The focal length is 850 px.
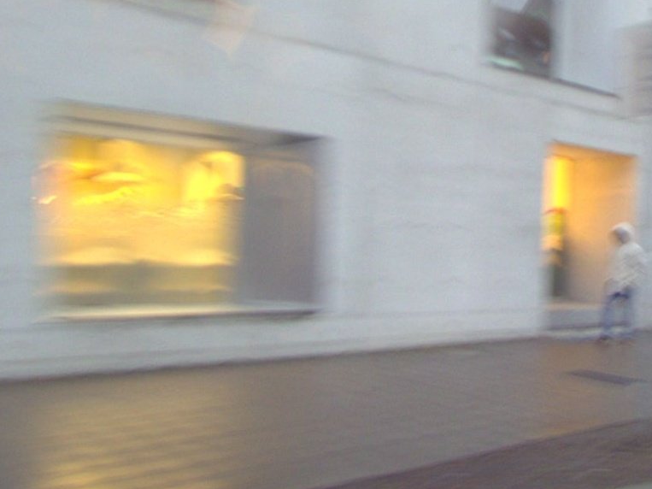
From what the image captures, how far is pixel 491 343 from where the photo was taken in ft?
40.2

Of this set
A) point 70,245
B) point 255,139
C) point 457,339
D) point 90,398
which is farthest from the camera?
point 457,339

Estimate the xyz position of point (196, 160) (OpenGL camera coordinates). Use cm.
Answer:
(-229, 148, -1625)

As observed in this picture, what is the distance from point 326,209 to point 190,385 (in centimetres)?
317

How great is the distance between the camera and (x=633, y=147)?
1454cm

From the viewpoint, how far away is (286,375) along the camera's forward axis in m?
9.22

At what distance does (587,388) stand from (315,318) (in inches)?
143

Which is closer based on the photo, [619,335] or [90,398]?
[90,398]

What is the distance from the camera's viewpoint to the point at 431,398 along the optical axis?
7908 millimetres

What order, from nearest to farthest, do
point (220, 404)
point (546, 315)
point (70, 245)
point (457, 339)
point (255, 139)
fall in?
point (220, 404)
point (70, 245)
point (255, 139)
point (457, 339)
point (546, 315)

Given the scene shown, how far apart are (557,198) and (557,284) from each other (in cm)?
166

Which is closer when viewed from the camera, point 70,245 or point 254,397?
point 254,397

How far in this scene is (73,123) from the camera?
947 centimetres

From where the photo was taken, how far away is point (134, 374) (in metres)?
9.31

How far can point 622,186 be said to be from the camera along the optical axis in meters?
14.9

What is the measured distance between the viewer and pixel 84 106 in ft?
30.3

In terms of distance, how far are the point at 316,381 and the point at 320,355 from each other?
189cm

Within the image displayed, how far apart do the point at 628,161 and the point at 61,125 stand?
32.2 feet

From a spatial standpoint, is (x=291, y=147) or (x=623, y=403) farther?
(x=291, y=147)

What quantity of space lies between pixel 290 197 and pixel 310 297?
3.99ft

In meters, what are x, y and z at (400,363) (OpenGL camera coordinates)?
(0.91, -1.38, -10.17)

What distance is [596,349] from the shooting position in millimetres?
11734

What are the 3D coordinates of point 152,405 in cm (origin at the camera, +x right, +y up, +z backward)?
(-146, -134, -763)
